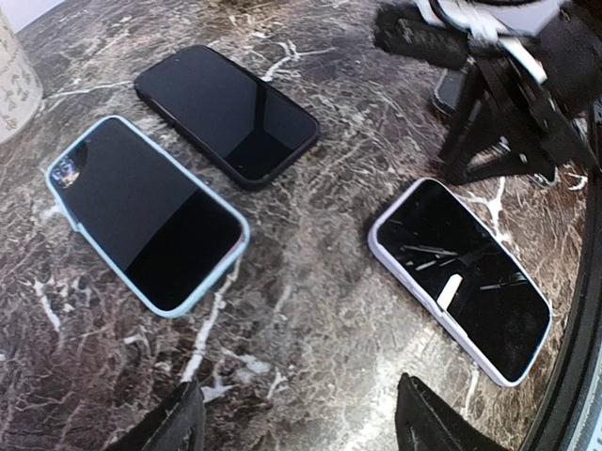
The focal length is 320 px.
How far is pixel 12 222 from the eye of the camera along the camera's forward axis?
17.8 centimetres

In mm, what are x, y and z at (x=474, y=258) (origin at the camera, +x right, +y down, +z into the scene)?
(124, 22, 196)

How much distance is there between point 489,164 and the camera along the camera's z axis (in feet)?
0.64

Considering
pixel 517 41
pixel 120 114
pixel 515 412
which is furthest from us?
pixel 120 114

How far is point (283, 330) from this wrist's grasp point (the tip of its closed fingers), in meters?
0.08

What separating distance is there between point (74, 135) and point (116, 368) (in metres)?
0.18

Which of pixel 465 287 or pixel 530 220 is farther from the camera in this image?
pixel 530 220

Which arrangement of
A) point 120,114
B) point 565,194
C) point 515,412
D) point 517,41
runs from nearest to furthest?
1. point 517,41
2. point 515,412
3. point 120,114
4. point 565,194

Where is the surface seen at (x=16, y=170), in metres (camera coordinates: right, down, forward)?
(-0.228, -0.046, 0.195)

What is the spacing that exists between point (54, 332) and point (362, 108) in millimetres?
278

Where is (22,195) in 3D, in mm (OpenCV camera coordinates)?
(-209, -24, 187)

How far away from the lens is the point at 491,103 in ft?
0.50

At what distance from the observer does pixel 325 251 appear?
7.74 inches

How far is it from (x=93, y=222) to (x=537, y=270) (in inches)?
12.84

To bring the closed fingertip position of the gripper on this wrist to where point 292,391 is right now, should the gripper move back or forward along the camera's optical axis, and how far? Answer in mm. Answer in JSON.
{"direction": "forward", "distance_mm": 69}

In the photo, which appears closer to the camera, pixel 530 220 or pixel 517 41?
pixel 517 41

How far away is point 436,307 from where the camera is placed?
18.2 cm

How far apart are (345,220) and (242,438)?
0.15 meters

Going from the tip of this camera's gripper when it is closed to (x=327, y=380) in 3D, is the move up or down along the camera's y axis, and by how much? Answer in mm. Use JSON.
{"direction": "down", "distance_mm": 31}

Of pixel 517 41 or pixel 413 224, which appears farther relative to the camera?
pixel 413 224

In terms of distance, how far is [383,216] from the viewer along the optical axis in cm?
20.0

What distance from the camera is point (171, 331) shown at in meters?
0.17

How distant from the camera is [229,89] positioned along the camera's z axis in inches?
8.97

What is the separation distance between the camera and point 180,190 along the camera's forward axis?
190 mm

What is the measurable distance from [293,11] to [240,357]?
34.1cm

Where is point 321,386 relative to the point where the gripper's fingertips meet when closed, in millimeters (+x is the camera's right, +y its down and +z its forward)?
(13, 35, 72)

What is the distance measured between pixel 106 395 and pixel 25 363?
0.07 metres
